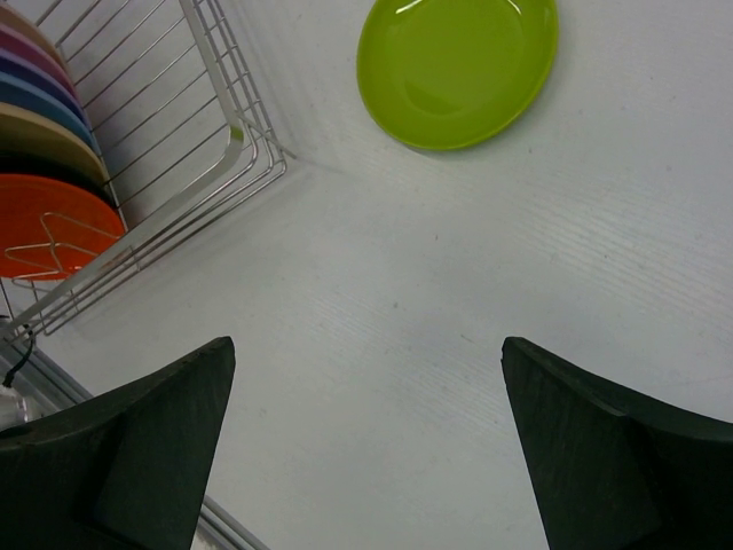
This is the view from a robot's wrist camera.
The distance separating the orange plate seen at x=34, y=201 from the fingertips is 39.3 cm.
The distance separating the rack seen at x=187, y=138 from the fingertips is 38.7 cm.
The distance separating the tan plate seen at x=26, y=132 from the fingertips is 38.6 cm.
The distance separating the lime green plate seen at x=449, y=69 from the fingertips is 27.2 cm.
